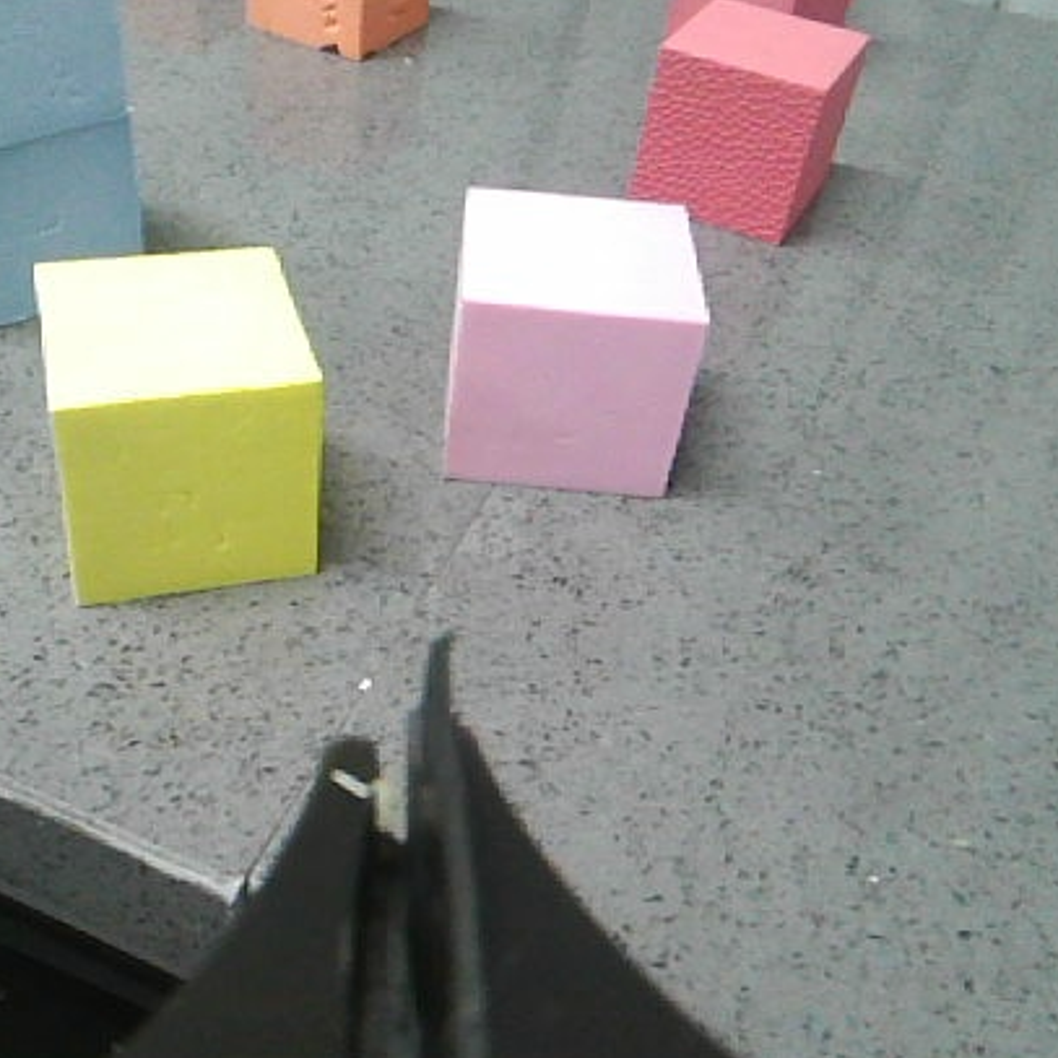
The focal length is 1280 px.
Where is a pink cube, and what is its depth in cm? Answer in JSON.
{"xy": [580, 297], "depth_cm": 32.4}
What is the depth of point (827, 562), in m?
0.343
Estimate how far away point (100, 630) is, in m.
0.309
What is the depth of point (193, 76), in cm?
55.4
